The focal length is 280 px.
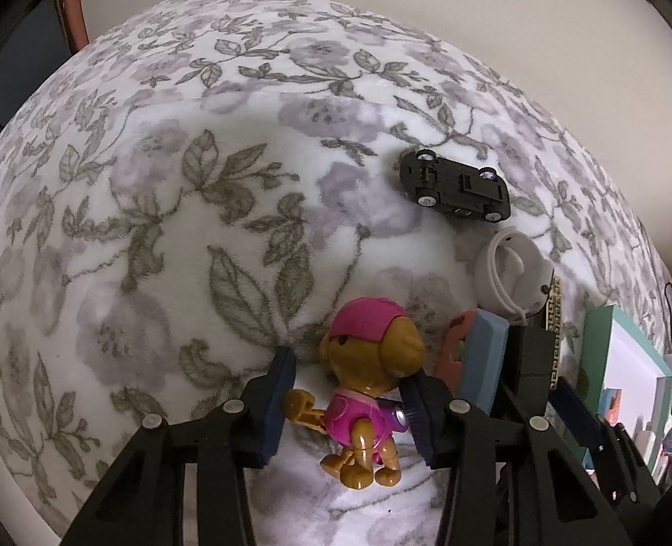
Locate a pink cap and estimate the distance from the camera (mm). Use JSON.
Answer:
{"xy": [368, 318], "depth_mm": 97}

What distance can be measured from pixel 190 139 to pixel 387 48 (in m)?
0.23

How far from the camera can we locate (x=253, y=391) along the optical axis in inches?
3.35

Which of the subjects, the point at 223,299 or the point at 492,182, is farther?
the point at 492,182

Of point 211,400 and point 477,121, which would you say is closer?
point 211,400

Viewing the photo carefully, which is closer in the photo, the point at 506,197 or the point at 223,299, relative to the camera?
the point at 223,299

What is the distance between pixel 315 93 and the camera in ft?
0.60

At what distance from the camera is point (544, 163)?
20.6cm

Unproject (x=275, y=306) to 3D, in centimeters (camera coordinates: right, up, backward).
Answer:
(-2.9, -1.6, -13.0)

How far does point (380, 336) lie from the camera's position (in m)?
0.09

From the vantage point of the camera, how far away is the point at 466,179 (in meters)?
0.14

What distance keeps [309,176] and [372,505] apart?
0.18 meters

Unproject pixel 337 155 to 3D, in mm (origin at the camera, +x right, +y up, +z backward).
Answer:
(1, 74, -163)

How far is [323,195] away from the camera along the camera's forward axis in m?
0.15

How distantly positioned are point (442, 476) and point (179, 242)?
7.52 inches

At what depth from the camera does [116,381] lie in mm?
104

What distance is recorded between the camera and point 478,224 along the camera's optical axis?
0.16 m

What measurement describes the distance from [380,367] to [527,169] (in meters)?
0.23
